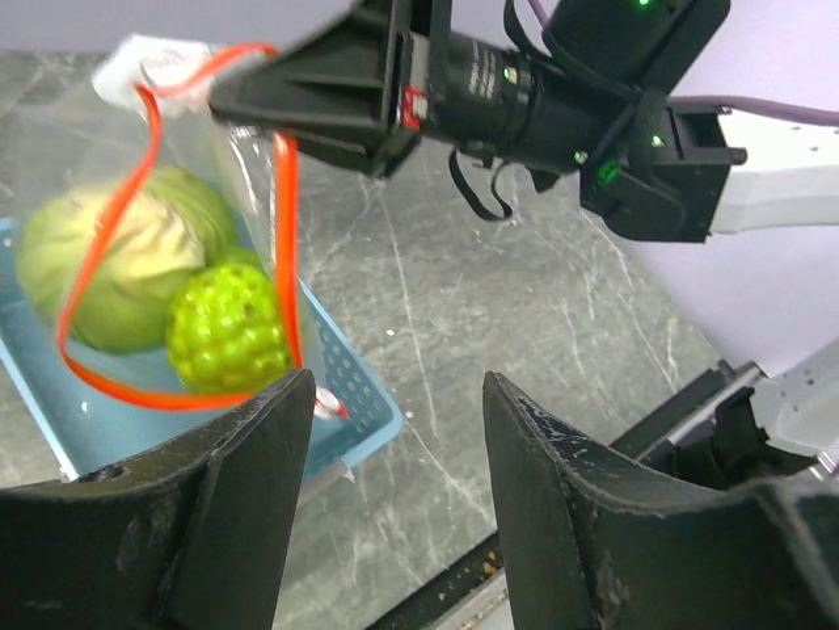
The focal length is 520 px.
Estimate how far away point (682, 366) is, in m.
0.709
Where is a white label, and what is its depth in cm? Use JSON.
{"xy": [155, 62], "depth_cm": 23.9}
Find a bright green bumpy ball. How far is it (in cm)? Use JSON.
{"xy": [226, 340], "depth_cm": 25.4}
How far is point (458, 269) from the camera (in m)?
0.646
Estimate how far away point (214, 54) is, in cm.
24.0
